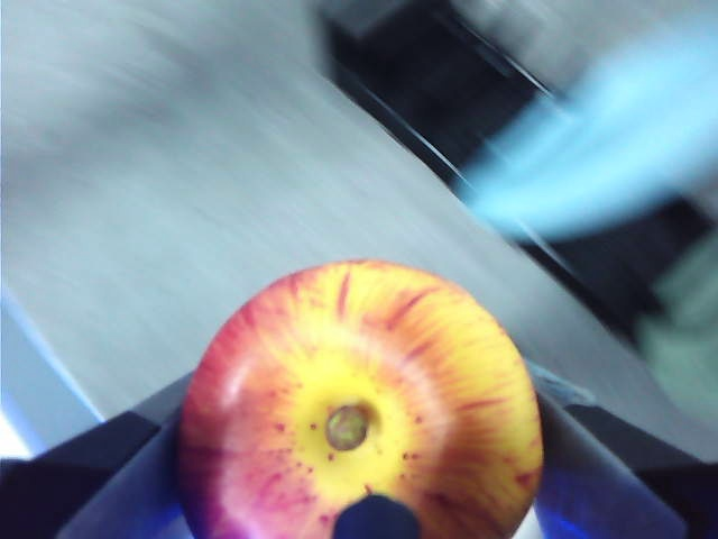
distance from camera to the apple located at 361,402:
8.2 cm
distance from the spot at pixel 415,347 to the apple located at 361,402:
1.3 cm
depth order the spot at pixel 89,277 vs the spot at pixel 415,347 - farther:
the spot at pixel 89,277
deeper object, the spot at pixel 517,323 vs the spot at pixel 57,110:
the spot at pixel 57,110
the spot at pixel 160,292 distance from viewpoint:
38.6 cm
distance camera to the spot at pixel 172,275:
39.0 cm
